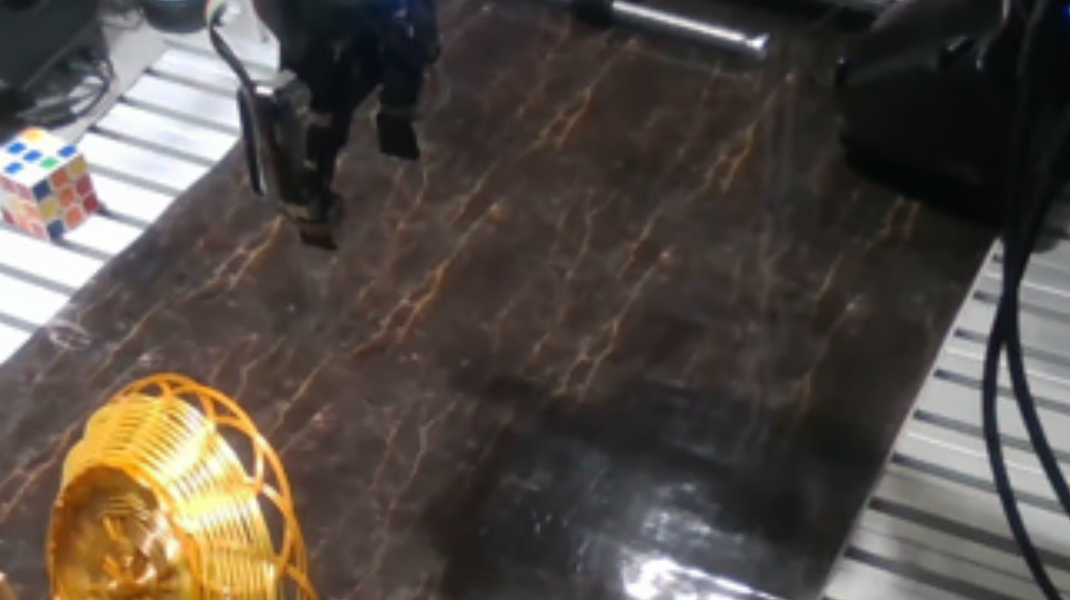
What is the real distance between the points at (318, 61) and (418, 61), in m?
0.105
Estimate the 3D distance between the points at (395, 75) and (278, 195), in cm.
9.9
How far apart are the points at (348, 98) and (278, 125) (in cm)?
4.9
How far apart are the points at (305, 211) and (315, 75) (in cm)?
7.2
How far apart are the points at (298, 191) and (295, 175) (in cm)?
1.0
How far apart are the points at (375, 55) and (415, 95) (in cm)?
6.7
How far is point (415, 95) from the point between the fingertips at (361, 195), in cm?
6.2
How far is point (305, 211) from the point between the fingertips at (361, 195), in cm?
6.2
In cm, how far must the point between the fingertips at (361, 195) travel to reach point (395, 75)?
6.9
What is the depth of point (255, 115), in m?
0.723
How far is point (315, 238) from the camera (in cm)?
78.8
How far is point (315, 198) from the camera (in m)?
0.775
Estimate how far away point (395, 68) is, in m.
0.785
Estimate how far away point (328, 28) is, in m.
0.714
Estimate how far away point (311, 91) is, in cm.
73.7
